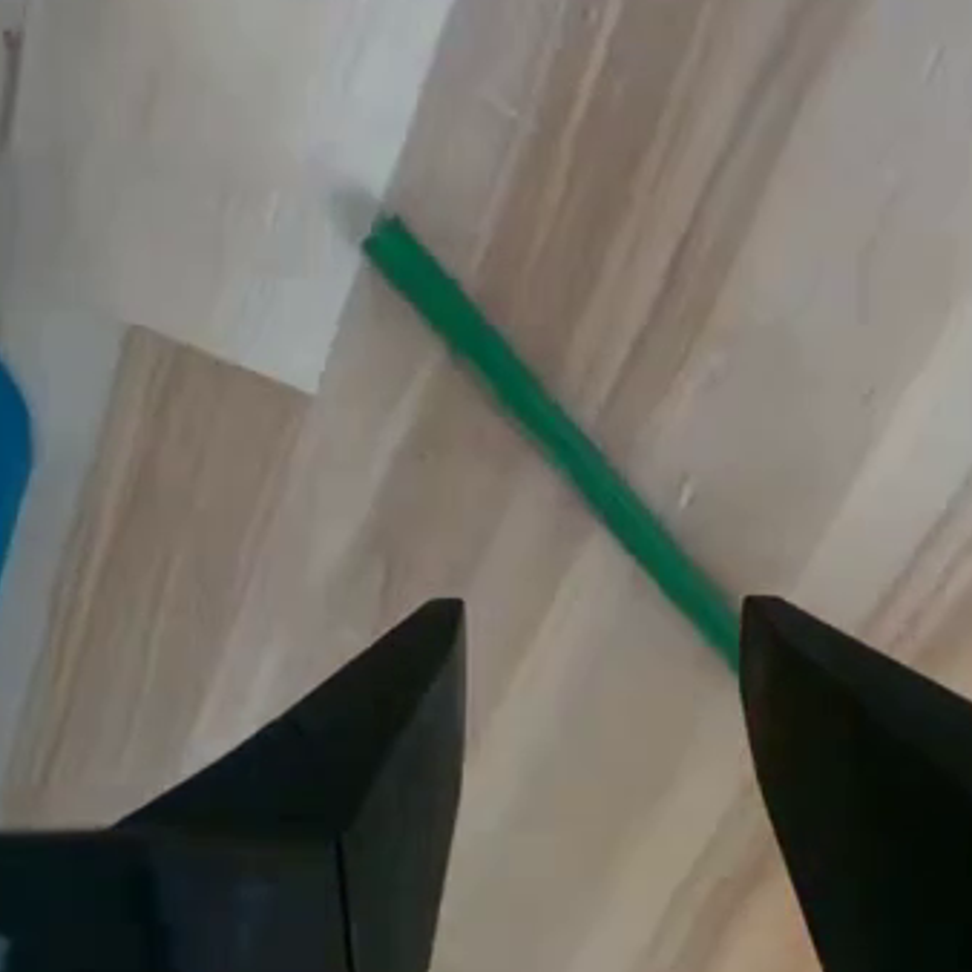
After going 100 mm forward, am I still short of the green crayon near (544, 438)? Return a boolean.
false
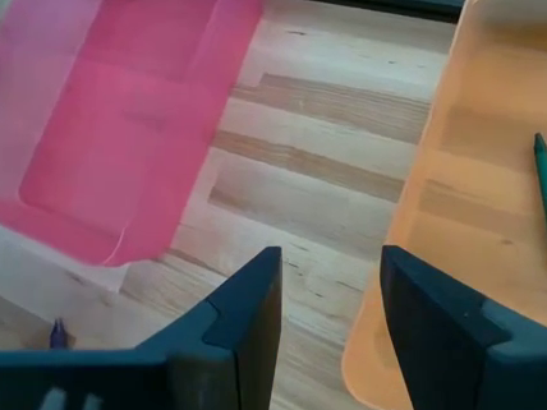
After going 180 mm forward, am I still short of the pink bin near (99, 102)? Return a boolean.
true
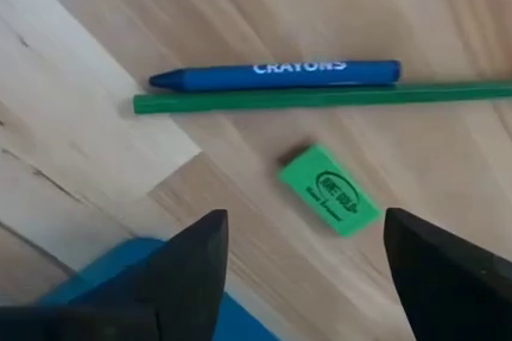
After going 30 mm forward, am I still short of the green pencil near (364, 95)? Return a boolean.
true
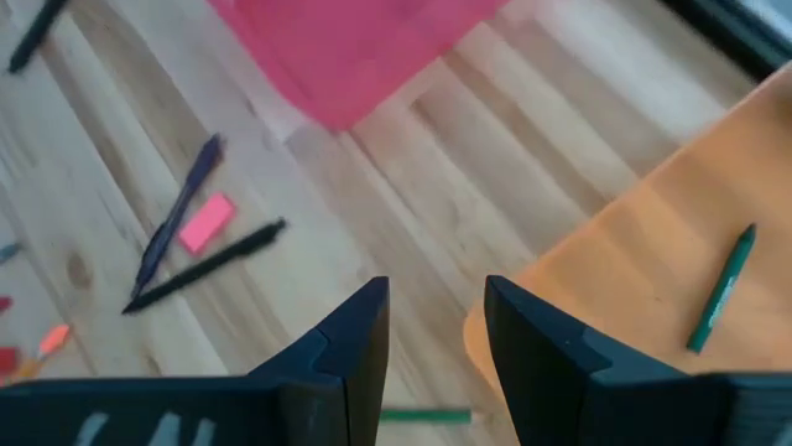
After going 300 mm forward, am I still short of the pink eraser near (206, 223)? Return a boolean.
false
